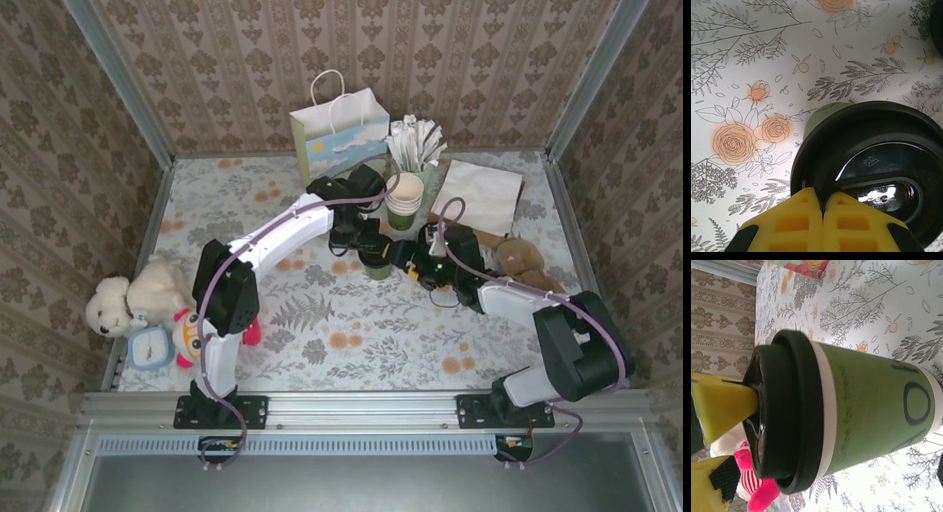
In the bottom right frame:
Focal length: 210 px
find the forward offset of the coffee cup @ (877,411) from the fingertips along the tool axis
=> About 0.019 m along the axis.
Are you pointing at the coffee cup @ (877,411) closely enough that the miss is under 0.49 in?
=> nope
